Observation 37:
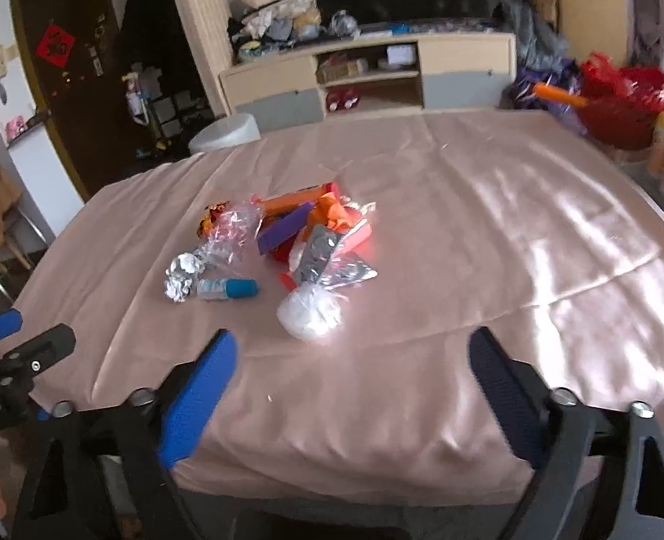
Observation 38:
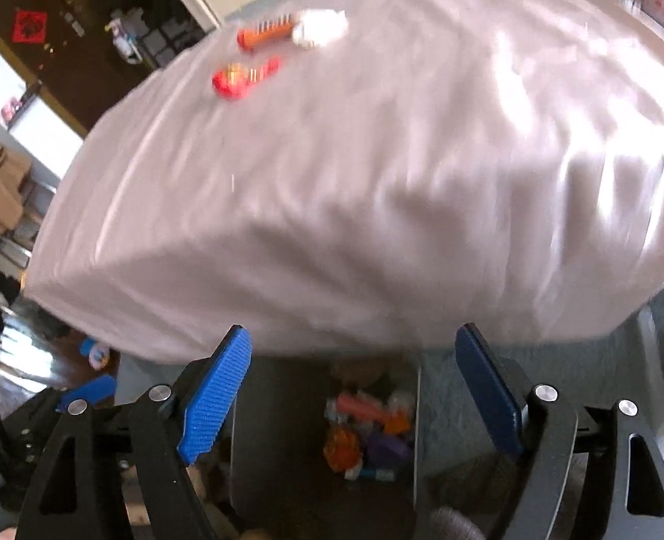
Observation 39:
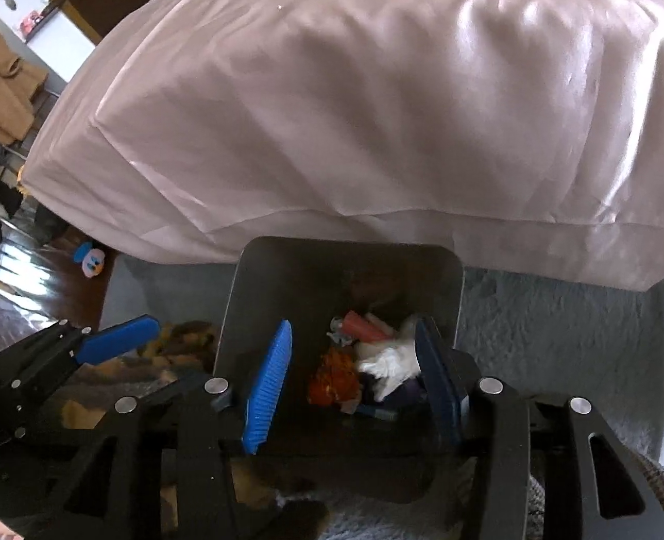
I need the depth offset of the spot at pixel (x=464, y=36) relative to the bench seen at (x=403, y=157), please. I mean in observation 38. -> My estimate is 3.1 cm.
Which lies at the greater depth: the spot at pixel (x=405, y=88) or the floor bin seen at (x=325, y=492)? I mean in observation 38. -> The floor bin seen at (x=325, y=492) is the more distant one.
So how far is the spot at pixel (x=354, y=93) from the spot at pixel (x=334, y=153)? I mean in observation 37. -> roughly 130.2 cm
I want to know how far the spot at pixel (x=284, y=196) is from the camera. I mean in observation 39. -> Somewhere near 28.1 cm.
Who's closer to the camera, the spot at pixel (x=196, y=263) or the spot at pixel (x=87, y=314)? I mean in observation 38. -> The spot at pixel (x=196, y=263) is nearer the lens.
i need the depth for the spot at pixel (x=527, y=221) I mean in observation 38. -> The spot at pixel (x=527, y=221) sits about 16.3 cm away.
